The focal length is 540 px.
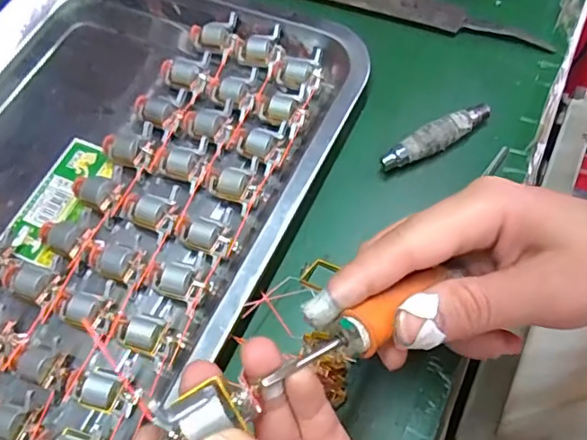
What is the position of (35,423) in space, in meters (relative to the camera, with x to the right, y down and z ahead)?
(-0.120, 0.096, 0.258)

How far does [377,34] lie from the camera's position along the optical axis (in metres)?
0.357

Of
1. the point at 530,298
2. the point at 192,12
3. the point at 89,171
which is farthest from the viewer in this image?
the point at 192,12

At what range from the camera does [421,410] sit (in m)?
0.247

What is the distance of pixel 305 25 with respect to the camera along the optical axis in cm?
34.9

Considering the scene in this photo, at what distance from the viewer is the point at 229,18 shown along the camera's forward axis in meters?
0.361

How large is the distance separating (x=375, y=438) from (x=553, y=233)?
12.8 cm

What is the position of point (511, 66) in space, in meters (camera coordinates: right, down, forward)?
(0.137, -0.097, 0.332)

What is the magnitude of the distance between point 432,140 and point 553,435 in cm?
25.0

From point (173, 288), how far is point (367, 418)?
117mm

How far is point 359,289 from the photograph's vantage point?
7.21 inches

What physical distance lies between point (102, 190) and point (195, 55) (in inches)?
4.71

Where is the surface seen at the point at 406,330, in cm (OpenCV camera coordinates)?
(3.9, 3.8, 18.0)

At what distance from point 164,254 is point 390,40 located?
0.651ft

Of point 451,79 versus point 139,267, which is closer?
point 139,267

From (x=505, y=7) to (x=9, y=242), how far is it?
0.337 m

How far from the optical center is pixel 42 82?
1.210 ft

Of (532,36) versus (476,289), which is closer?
(476,289)

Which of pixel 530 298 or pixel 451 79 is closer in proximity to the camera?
pixel 530 298

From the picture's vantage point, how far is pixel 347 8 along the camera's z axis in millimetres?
370

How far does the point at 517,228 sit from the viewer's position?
0.185 metres

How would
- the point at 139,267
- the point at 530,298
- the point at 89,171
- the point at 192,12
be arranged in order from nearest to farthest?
the point at 530,298, the point at 139,267, the point at 89,171, the point at 192,12

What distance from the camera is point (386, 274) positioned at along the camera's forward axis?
18.4cm
